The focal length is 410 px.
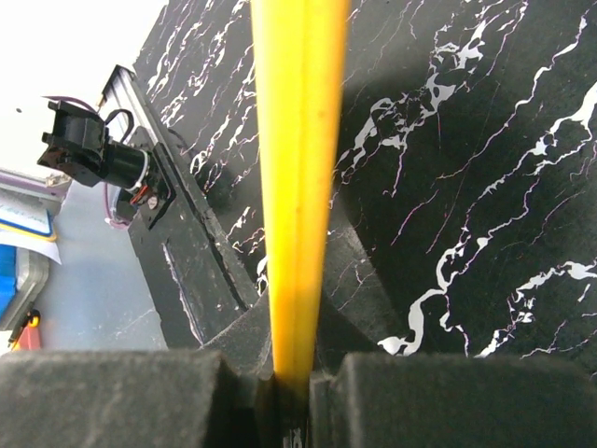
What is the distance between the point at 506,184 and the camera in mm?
265

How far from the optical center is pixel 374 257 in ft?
1.049

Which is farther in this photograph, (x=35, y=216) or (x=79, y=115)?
(x=35, y=216)

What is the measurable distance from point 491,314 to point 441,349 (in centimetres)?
4.0

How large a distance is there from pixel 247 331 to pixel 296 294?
0.093ft

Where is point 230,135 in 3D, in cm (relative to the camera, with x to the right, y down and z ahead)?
(-8.2, -10.7, 49.1)

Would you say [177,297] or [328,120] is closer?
[328,120]

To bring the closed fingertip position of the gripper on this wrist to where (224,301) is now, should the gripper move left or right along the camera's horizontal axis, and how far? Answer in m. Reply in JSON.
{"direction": "left", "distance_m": 0.072}

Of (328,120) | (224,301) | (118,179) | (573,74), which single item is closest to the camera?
(328,120)

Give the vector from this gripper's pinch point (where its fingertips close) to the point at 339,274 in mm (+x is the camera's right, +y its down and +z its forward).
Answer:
(41, 23, 189)

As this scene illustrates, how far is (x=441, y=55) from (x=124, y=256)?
0.505 meters

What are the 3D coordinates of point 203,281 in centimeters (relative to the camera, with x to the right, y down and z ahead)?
(-10.8, 6.5, 46.0)

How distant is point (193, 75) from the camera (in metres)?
0.591

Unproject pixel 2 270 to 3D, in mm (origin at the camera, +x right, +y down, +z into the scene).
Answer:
(-568, 89, 770)

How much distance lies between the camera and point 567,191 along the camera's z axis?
9.48 inches

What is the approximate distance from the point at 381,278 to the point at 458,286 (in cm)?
5.9

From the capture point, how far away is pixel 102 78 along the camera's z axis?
0.798 metres

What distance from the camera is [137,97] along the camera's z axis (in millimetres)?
710

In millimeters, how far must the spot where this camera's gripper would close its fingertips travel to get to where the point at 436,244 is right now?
174

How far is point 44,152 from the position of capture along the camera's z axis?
0.499m

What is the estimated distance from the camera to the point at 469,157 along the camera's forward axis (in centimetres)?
28.6

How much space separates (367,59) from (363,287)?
209 millimetres

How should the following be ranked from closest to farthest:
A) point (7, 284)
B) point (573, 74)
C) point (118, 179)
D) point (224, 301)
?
1. point (573, 74)
2. point (224, 301)
3. point (118, 179)
4. point (7, 284)

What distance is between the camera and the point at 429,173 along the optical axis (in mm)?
305

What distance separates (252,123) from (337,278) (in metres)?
0.224

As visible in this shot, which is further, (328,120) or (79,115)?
(79,115)

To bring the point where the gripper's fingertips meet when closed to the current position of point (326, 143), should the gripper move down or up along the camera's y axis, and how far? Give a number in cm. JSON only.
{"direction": "up", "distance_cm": 2.9}
